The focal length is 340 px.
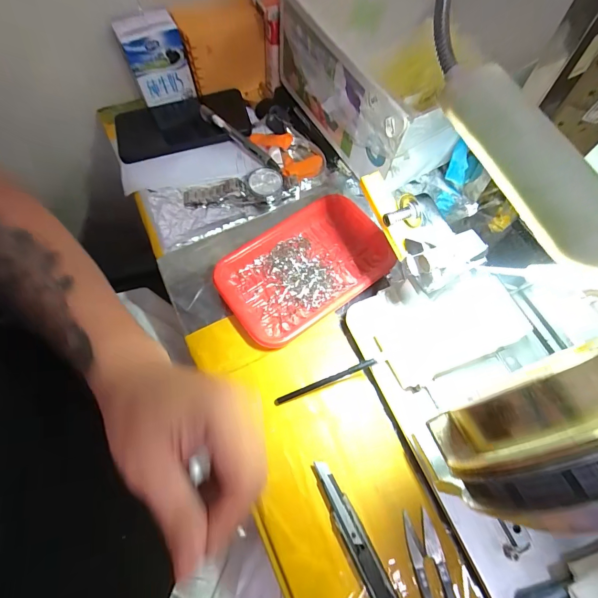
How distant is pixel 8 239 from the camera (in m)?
0.26

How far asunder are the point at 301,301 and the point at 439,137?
20.8 cm

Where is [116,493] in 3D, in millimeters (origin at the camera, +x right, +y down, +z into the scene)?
(-137, 147, 258)

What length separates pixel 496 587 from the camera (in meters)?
0.24

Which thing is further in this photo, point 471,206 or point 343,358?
point 471,206

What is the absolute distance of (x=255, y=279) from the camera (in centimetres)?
34.7

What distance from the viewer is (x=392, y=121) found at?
0.971 feet

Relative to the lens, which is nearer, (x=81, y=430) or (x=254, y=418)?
(x=254, y=418)

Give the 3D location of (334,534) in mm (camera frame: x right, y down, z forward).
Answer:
(26, 176, 256)

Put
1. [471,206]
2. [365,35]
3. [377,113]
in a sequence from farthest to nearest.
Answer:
[365,35], [471,206], [377,113]

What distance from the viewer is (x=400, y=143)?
306 millimetres

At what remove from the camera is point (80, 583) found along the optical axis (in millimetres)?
235

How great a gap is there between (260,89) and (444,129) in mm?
303

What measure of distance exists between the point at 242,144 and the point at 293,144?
0.215 ft

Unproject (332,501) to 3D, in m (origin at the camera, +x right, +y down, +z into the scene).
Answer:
(0.025, 0.154, 0.261)

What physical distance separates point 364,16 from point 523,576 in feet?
1.98

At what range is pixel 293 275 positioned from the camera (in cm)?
34.5

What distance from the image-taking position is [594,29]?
0.736ft

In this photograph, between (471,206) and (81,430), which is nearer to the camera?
(81,430)

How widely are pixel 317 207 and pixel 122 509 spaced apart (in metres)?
0.32

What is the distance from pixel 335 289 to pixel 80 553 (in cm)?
28.5

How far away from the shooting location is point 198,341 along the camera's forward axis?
0.32m

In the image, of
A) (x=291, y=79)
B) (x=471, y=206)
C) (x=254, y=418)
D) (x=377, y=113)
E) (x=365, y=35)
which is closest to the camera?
(x=254, y=418)
